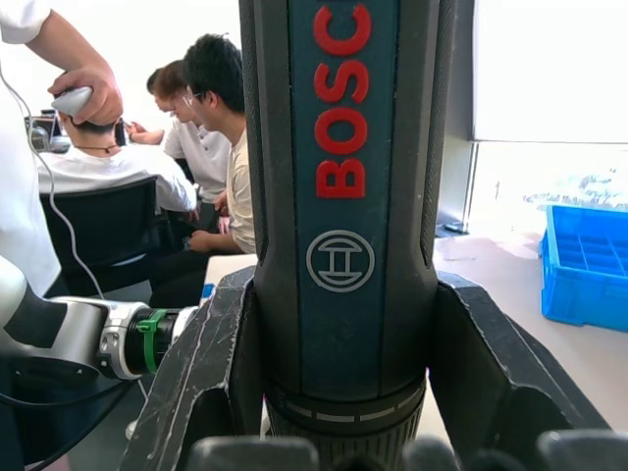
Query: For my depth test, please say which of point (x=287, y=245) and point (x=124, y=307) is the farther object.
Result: Point (x=124, y=307).
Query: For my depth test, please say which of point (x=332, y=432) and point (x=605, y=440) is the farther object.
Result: Point (x=332, y=432).
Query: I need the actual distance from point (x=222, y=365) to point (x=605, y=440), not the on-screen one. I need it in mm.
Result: 52 mm.
